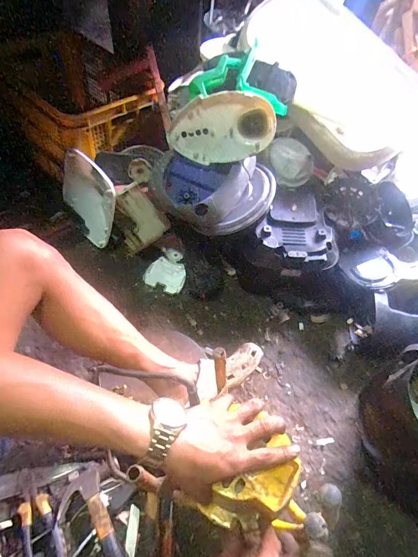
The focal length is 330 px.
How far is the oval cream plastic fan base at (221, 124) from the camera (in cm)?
79.6
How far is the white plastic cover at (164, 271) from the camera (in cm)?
97.5
